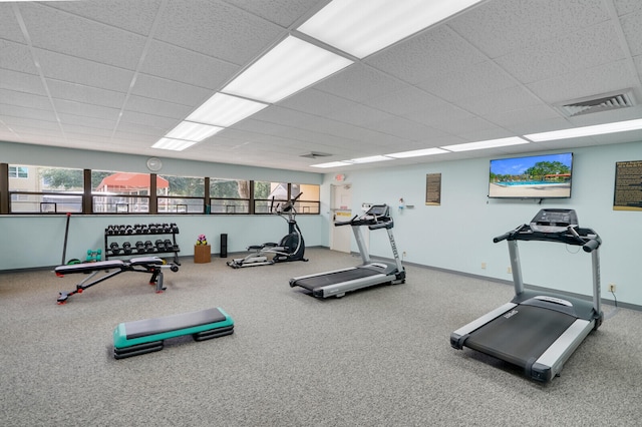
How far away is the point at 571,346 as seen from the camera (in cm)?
275

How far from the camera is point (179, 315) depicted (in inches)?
131

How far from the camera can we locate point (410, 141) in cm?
467

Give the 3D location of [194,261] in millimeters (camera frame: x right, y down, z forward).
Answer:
(-3035, 1140, 7172)

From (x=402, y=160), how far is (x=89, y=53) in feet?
18.6

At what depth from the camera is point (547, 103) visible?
2871 millimetres

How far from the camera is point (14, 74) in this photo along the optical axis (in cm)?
248

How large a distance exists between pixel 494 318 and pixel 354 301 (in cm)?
185

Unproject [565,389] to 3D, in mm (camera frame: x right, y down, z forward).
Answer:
(1946, 1403, 2389)

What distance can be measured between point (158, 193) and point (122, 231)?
3.96ft

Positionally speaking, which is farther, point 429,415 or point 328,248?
point 328,248

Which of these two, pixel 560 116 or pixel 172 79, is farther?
pixel 560 116

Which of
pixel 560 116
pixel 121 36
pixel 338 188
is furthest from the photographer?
pixel 338 188

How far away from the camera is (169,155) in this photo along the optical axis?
6.74 metres

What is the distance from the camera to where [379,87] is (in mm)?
2602

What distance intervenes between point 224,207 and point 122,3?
266 inches

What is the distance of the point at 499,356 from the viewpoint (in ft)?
8.65

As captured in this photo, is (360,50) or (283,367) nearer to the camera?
(360,50)

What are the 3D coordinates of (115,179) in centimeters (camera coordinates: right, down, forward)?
(-463, -76, 677)

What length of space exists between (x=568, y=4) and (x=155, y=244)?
7243mm

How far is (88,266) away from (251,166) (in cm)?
472

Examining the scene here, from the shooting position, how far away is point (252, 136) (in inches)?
181

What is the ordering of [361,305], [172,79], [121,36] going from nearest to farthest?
[121,36]
[172,79]
[361,305]
